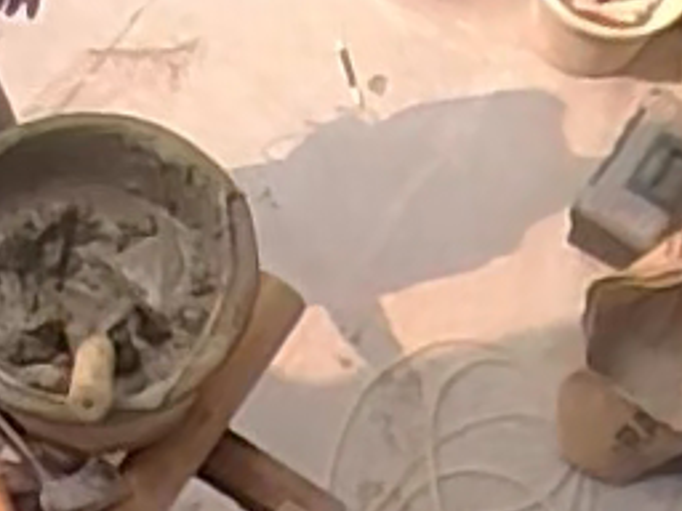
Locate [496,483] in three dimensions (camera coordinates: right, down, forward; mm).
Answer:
(227, 340, 2305)

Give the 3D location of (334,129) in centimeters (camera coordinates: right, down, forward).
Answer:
(-1.4, -21.0, 252.8)

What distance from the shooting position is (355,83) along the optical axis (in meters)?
2.56

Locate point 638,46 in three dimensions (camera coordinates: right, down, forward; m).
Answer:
(0.486, -0.349, 2.623)

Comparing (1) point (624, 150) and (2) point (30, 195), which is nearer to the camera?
(2) point (30, 195)

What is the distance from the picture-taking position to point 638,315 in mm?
2440

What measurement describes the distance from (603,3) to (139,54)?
0.79 m

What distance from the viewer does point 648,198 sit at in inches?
96.46

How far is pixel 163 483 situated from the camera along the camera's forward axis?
130.8 centimetres

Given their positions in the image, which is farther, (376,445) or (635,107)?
(635,107)

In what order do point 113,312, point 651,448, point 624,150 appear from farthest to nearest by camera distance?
point 624,150 → point 651,448 → point 113,312

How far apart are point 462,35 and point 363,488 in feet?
2.73

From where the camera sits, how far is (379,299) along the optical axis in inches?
93.48

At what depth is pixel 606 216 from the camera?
2.46m

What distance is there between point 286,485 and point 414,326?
1043 mm

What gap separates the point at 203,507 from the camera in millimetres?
2197

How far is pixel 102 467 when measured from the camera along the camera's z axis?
125.8 centimetres

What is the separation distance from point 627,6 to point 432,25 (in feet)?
1.06

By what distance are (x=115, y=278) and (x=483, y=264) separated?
1.26 meters

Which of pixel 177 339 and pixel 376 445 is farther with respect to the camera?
pixel 376 445

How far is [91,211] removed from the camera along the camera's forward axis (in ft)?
4.08

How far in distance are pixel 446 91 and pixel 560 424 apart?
0.62 m

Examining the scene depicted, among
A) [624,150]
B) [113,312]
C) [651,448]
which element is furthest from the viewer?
[624,150]
